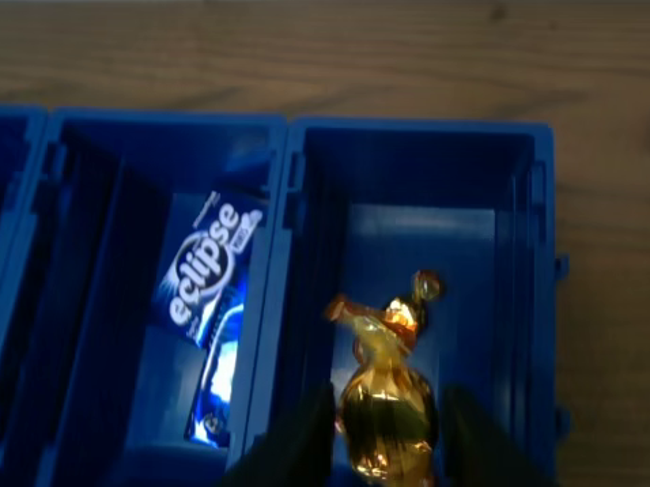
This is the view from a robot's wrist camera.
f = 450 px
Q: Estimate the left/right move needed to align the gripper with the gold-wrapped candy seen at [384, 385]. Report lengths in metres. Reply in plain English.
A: Should be 0.002 m to the left.
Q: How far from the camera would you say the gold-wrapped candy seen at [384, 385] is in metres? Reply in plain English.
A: Close to 0.087 m.
